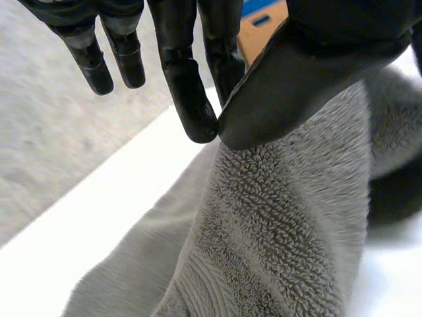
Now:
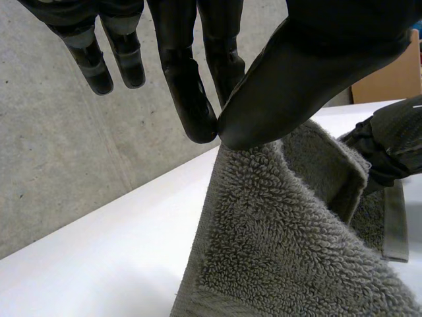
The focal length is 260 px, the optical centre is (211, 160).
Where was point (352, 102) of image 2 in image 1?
hidden
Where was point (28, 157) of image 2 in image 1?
out of view
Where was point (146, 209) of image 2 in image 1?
[50, 235]
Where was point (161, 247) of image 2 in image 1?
[63, 275]
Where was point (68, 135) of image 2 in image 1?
out of view
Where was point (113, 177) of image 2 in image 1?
[10, 211]
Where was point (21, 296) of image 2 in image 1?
out of view
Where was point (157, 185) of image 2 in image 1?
[63, 205]
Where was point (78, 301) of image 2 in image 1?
out of view
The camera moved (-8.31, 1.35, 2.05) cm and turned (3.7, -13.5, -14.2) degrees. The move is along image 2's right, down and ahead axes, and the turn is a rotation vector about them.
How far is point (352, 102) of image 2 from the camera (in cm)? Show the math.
Match in image 1: hidden, so can't triangulate
Estimated depth ~ 134.5 cm
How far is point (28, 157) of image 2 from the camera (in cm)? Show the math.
Match in image 1: out of view, so can't triangulate
Estimated depth ~ 53.4 cm
